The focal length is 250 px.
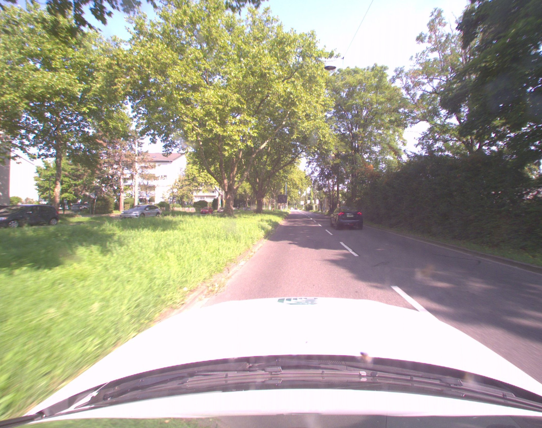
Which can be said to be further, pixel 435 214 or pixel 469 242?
pixel 435 214

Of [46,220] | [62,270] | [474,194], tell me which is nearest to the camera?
[62,270]

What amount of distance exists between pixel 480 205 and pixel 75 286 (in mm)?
10638

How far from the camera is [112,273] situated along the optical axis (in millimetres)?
4714

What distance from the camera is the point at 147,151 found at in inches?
1804

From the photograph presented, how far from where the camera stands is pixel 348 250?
28.4ft

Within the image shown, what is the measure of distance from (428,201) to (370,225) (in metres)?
8.06

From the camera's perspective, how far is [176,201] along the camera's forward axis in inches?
2615

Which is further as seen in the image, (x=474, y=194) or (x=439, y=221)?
(x=439, y=221)

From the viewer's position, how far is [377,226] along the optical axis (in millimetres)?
16609

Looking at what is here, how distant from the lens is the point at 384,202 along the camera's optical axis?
15.5 m

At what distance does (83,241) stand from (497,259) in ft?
37.9

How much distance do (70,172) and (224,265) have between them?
1685 inches

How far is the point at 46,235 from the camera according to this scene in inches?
303

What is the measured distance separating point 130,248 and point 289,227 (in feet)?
45.0

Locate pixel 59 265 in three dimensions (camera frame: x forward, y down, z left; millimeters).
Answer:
(4898, 896, 3751)

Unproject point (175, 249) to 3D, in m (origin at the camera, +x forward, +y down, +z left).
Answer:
(6.05, 0.81, 2.18)

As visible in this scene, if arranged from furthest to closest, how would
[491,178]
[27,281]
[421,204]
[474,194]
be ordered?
[421,204] → [474,194] → [491,178] → [27,281]

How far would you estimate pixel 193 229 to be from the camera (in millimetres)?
10855

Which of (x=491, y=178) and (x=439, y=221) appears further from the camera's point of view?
(x=439, y=221)

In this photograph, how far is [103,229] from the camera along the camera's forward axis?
9960 mm

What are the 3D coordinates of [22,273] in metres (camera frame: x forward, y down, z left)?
(4.49, 0.94, 3.99)

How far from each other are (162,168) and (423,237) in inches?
2525
